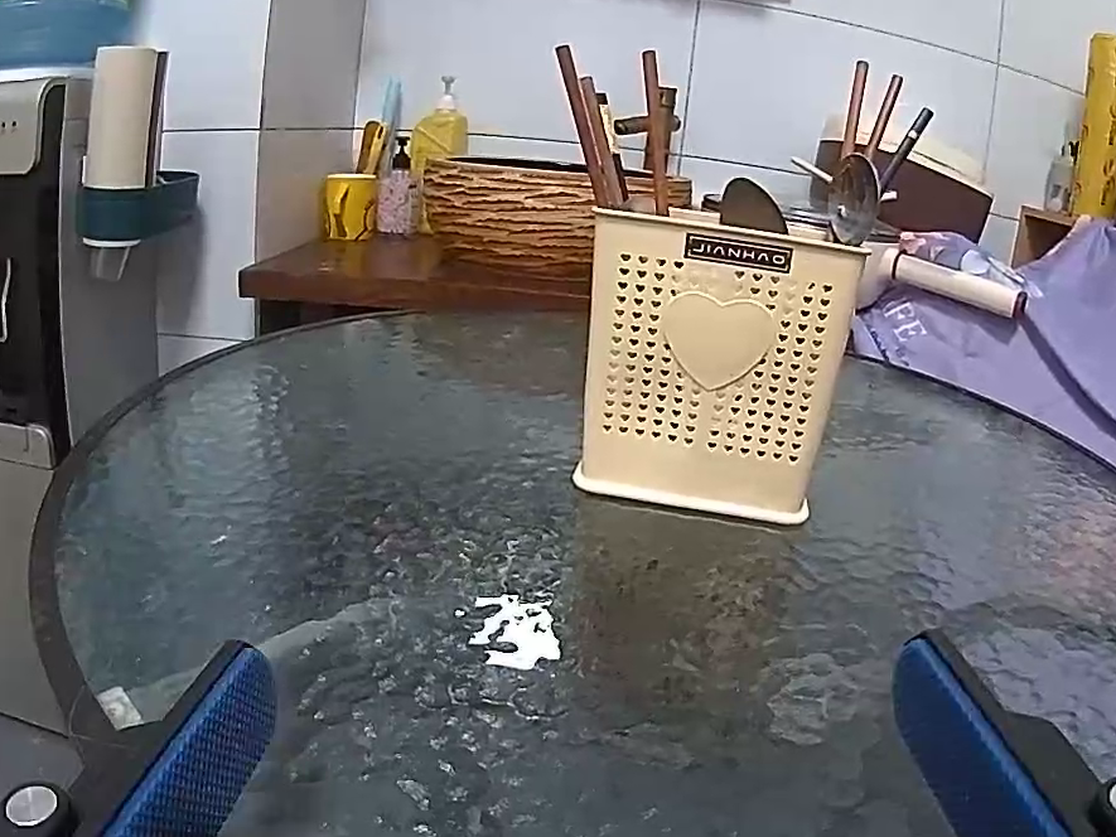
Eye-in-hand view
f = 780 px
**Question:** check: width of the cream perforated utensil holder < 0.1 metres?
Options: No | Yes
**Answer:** No

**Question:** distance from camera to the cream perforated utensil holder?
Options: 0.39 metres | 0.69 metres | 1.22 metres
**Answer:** 0.39 metres

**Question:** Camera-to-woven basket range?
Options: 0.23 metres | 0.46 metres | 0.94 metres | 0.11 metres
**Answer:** 0.94 metres

